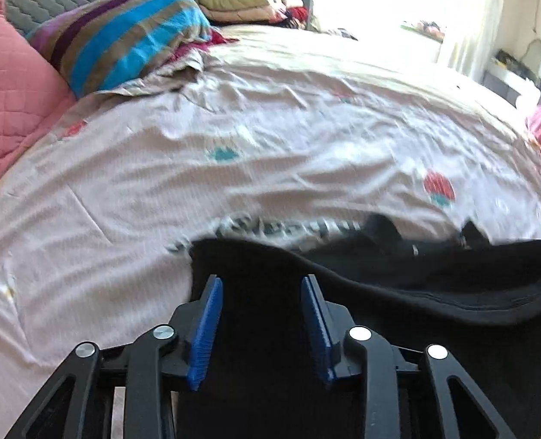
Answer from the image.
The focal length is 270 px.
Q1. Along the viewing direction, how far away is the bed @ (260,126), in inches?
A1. 14.0 inches from the camera.

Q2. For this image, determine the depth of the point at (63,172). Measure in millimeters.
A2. About 252 millimeters.

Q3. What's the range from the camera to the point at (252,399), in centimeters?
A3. I'd say 12.1 centimeters.

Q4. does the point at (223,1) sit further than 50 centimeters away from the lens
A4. yes

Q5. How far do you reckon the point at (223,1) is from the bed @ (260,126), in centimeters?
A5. About 151.3 centimeters.

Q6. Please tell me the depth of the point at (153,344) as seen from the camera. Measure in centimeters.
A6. Estimated at 6.7 centimeters.

